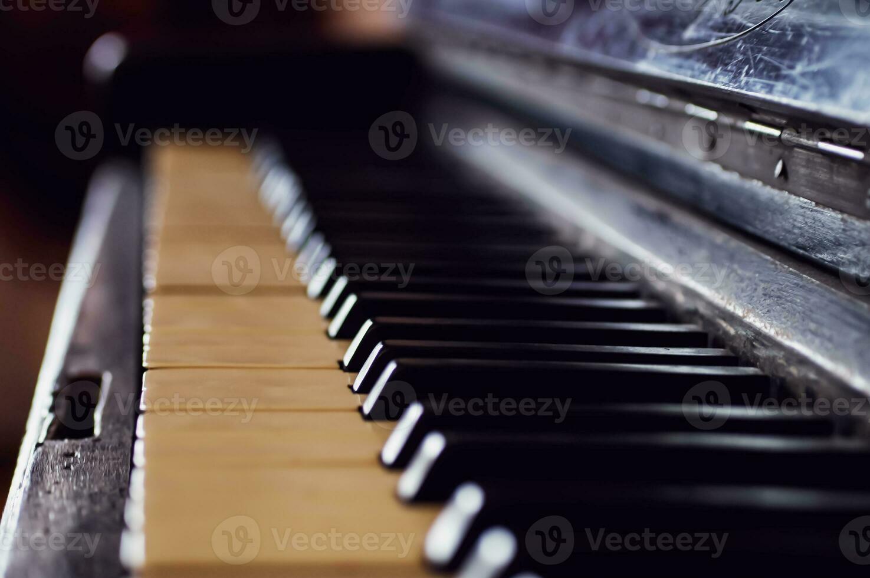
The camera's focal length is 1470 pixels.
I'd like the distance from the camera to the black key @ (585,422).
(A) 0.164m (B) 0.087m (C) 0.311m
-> (C)
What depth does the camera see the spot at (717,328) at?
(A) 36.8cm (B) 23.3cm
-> (A)
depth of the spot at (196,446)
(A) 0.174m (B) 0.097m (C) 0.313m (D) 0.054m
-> (C)
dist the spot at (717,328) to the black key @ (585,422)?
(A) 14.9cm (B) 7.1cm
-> (B)
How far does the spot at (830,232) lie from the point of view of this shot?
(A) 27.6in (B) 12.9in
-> (B)
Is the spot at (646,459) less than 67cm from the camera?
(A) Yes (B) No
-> (A)
